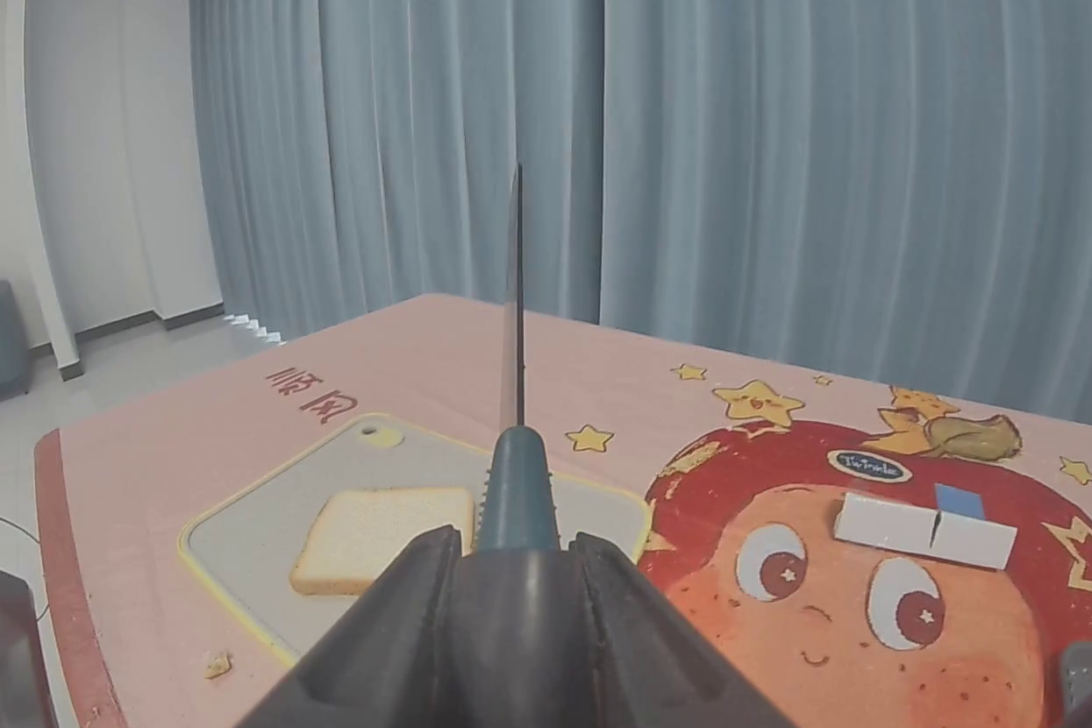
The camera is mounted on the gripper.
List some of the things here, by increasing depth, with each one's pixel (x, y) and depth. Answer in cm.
white rectangular block: [867, 521], 21.4 cm
gray cutting board: [245, 550], 23.1 cm
bread slice: [356, 534], 23.4 cm

